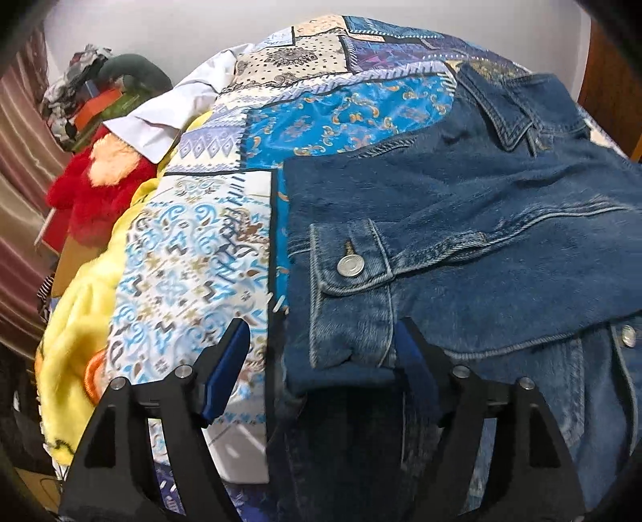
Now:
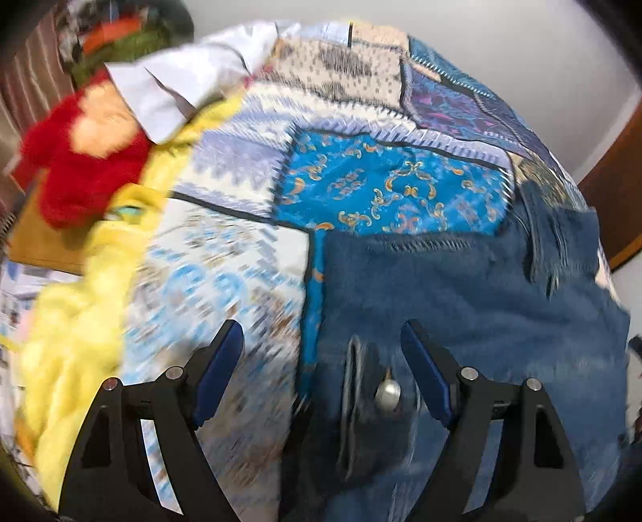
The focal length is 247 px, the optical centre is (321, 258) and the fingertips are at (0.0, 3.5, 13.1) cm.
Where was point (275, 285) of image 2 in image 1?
[241, 204]
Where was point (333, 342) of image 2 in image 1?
[297, 235]
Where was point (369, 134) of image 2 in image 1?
[309, 92]
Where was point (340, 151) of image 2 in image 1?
[286, 110]
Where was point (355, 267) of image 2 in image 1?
[308, 176]
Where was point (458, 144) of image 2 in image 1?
[390, 71]
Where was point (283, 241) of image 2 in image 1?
[249, 179]
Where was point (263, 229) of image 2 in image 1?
[234, 176]
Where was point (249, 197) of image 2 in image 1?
[222, 161]
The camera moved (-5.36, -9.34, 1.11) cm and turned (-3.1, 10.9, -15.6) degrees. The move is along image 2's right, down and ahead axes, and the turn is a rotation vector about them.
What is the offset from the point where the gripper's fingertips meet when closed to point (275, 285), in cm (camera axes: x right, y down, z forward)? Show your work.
Match in image 1: (241, 204)
Lens distortion: small
Without the rotation = (241, 204) rotated by (3.1, -10.9, 15.6) degrees = (206, 157)
Parallax in y = 157 - 285 = -128 px
Pixels from centre = 157 - 258 = -101 px
Depth = (focal length × move down - pixels from centre × move ahead) / parallax = (247 × (-9.34) - (-101) × 1.11) / (-128) = (-2306.98 - (-112.11)) / (-128) = -2194.87 / (-128) = 17.1 cm
Right of the camera = (x - centre x) × depth / focal length = (275 - 321) × 17.1 / 247 = -3.2 cm
Down from the camera = (y - centre y) × depth / focal length = (285 - 258) × 17.1 / 247 = 1.9 cm
From the fingertips = (right, down, depth) - fingertips = (-3.2, 1.9, 17.1) - (0.0, 3.5, 13.1) = (-3.2, -1.6, 4.0) cm
Between the fingers? no
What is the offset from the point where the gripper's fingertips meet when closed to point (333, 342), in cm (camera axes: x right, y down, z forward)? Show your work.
Match in image 1: (297, 235)
Lens distortion: small
Without the rotation = (297, 235) rotated by (3.1, -10.9, 15.6) degrees = (258, 208)
Parallax in y = 208 - 342 = -134 px
Pixels from centre = 208 - 258 = -50 px
Depth = (focal length × move down - pixels from centre × move ahead) / parallax = (247 × (-9.34) - (-50) × 1.11) / (-134) = (-2306.98 - (-55.5)) / (-134) = -2251.48 / (-134) = 16.8 cm
Right of the camera ≈ 0.8 cm
Down from the camera ≈ 6.0 cm
From the fingertips = (right, down, depth) - fingertips = (0.8, 6.0, 16.8) - (0.0, 3.5, 13.1) = (0.8, 2.5, 3.7) cm
Between the fingers? no
